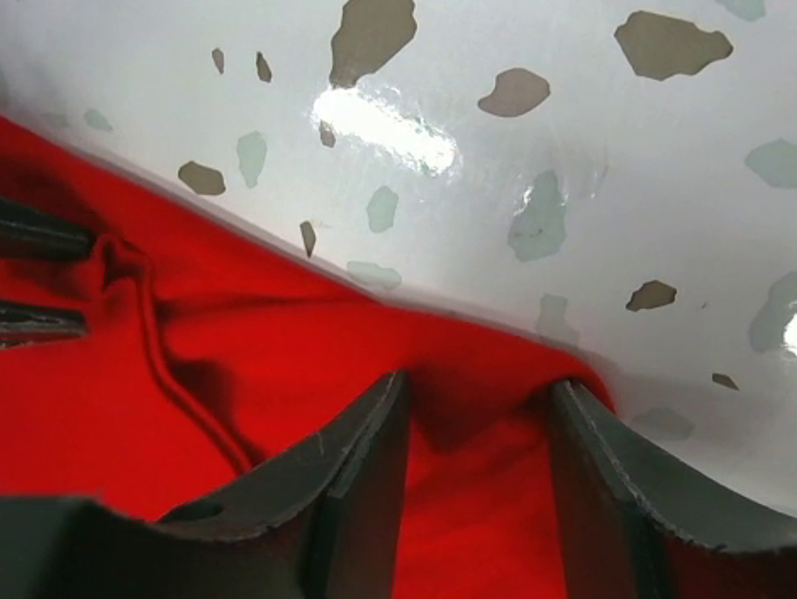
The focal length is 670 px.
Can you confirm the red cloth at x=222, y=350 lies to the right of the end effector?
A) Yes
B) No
B)
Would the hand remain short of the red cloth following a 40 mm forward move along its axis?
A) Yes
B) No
B)
